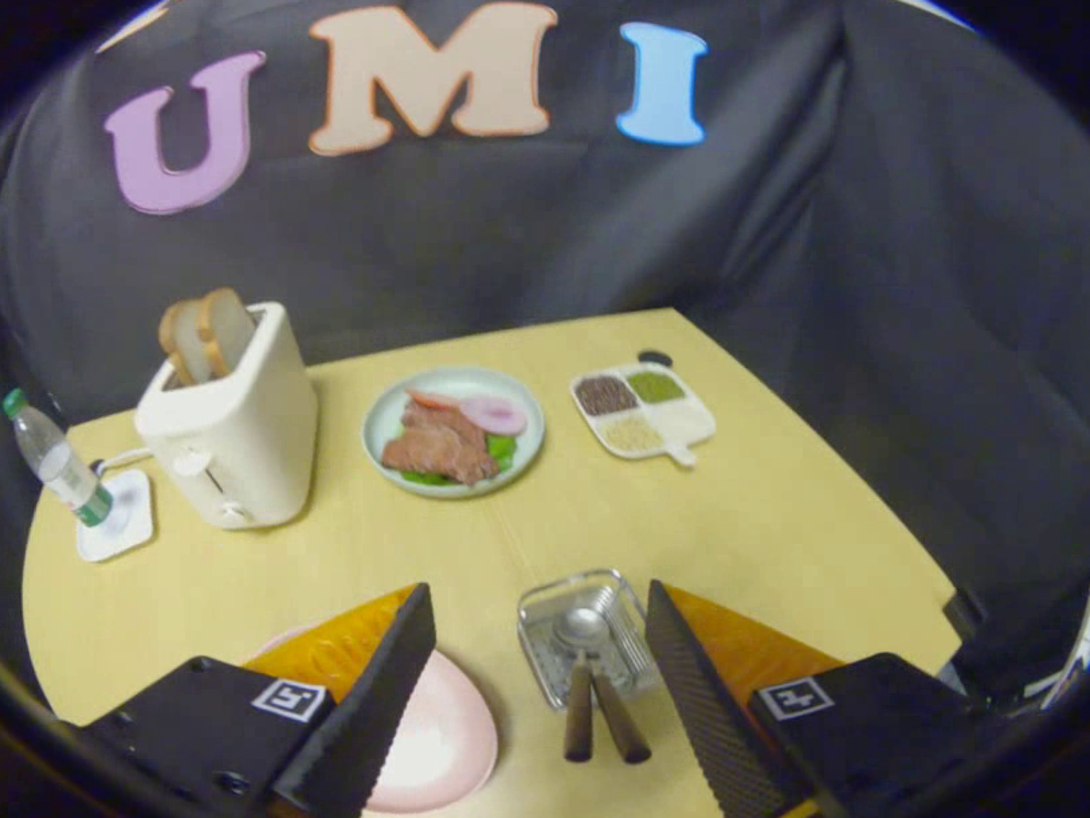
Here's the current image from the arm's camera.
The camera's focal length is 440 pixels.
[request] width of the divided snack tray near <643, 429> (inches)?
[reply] 7.0
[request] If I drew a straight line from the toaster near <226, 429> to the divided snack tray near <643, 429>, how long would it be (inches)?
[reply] 16.7
